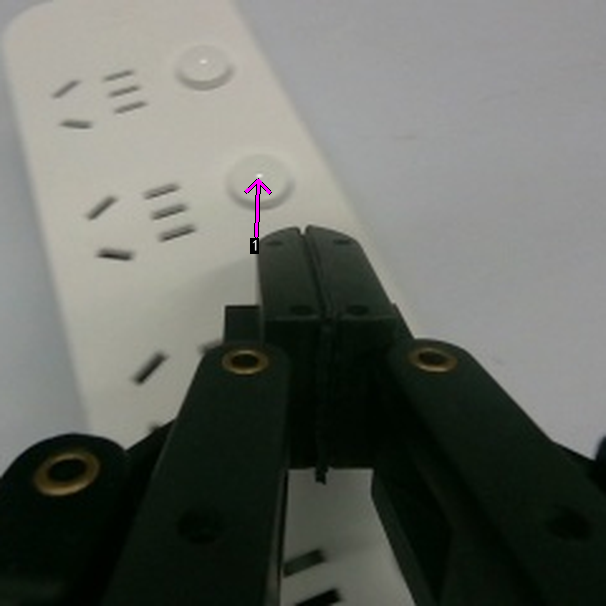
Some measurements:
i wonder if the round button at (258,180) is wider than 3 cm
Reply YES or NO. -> NO
